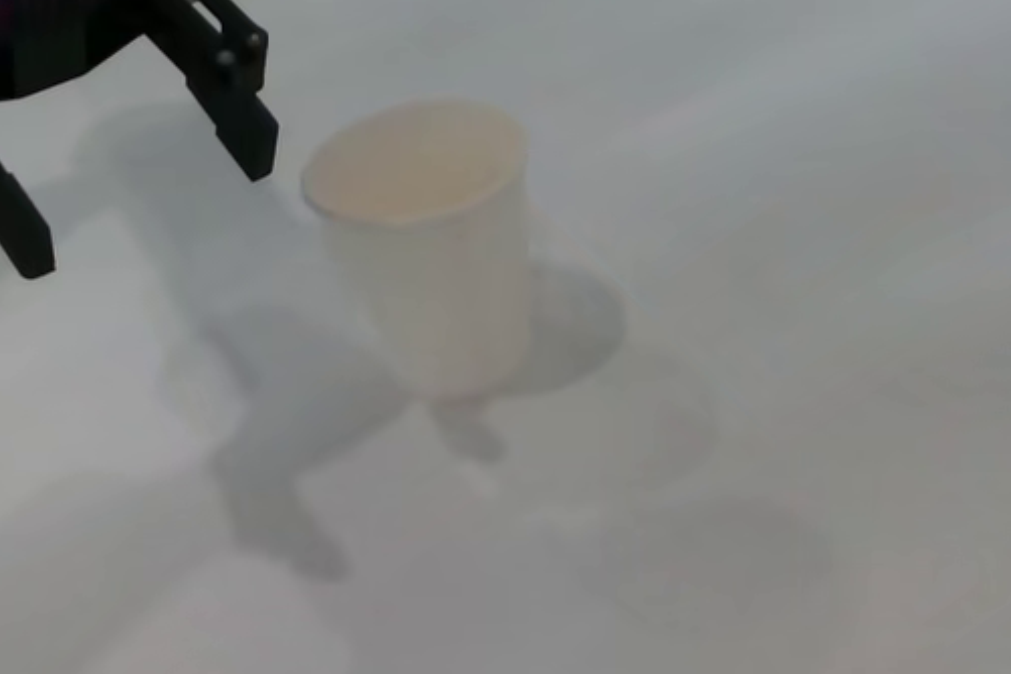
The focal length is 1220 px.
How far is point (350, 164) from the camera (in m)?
0.41
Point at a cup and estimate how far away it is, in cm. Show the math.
Position in the image: (418, 194)
Edge pixels: (412, 104), (421, 395)
Apparent span = √((421 − 412)² + (395 − 104)²) = 291 px
True span ≈ 9.9 cm
Depth = focal length × true span / apparent span = 1220 × 9.9 / 291 = 41.5 cm
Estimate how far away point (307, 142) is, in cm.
56.4
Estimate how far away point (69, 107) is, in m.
0.65
